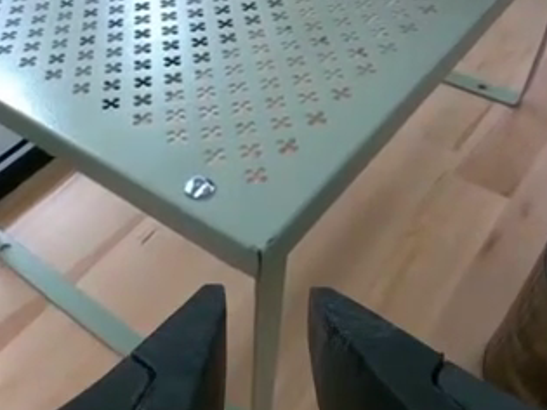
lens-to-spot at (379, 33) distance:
9.0 inches
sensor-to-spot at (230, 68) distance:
8.5 inches
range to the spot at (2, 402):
10.8 inches
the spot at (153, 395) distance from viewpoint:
2.5 inches
